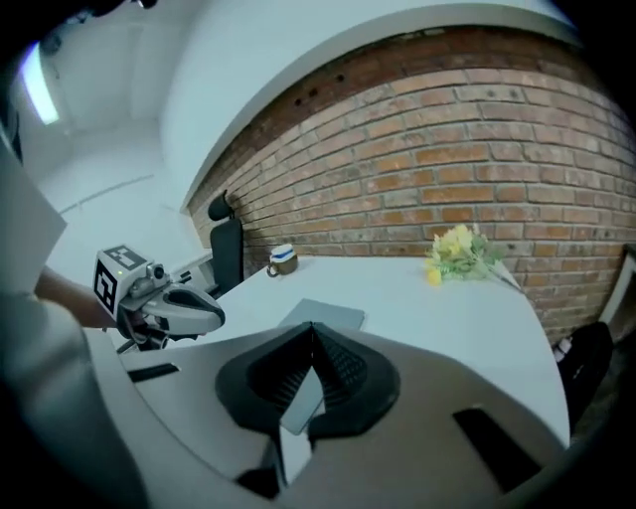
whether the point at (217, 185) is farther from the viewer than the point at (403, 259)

Yes.

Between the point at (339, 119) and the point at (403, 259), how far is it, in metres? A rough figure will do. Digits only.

0.51

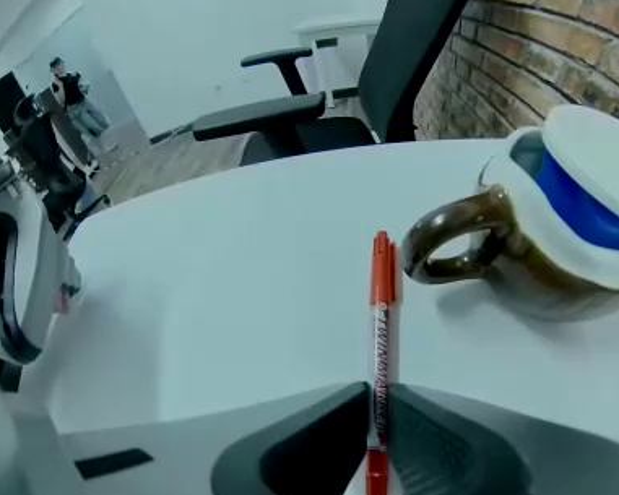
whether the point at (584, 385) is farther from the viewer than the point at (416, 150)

No.

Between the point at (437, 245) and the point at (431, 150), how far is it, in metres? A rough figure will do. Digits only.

0.16

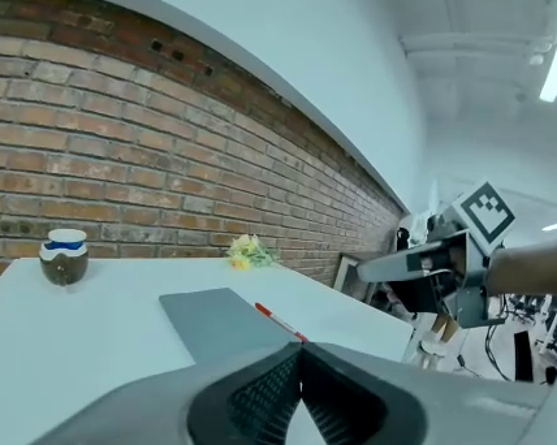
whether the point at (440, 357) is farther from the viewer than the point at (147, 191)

Yes.

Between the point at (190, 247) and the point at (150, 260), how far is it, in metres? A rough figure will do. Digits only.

0.21

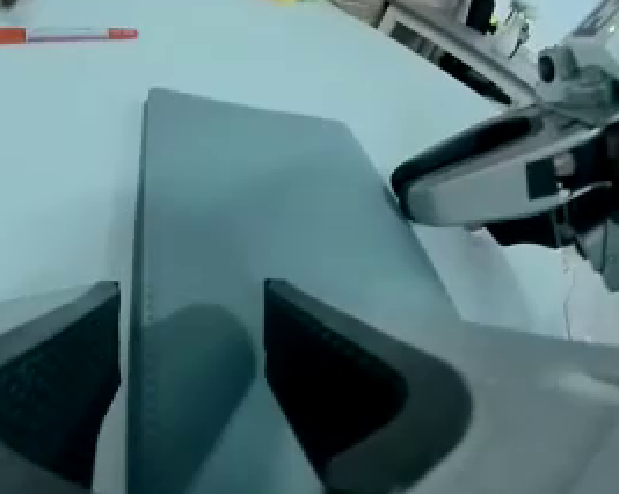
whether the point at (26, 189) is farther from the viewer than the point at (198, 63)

No.

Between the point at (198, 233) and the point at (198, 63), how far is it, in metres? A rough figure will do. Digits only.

0.18

